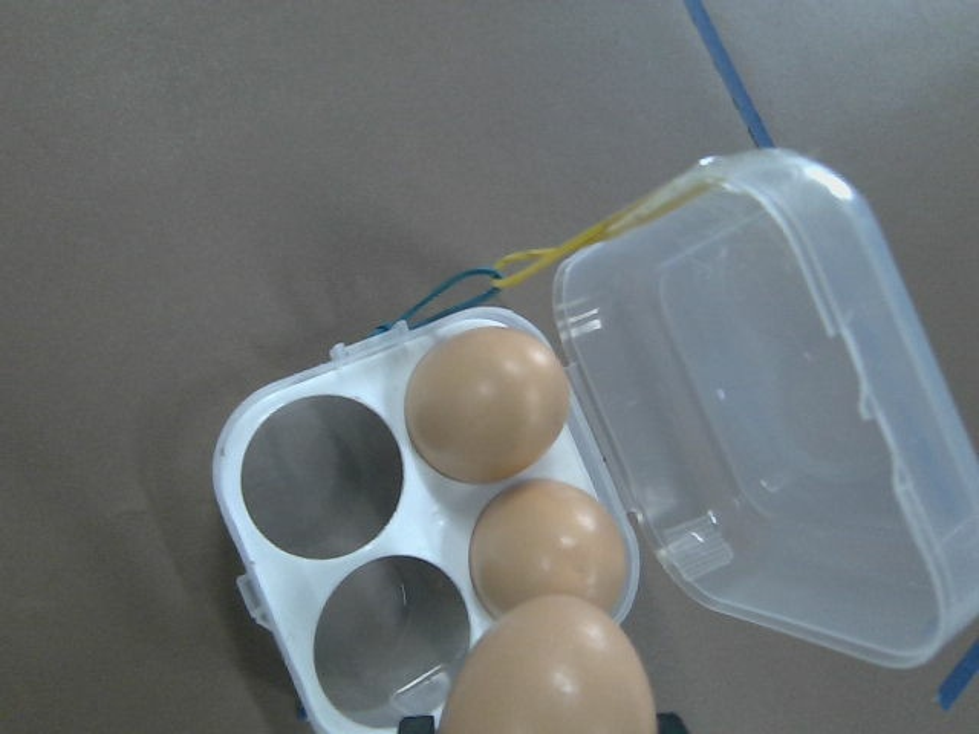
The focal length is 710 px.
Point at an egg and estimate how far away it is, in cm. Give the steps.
Pixel: (487, 396)
Opposite edges: (406, 405), (568, 405)
Apparent size = 568 - 406 = 162 px
Real size ~ 4.7 cm
Depth = focal length * real size / apparent size = 710 * 4.7 / 162 = 20.6 cm
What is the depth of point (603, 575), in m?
0.194
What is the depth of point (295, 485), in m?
0.212
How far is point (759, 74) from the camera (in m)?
0.336
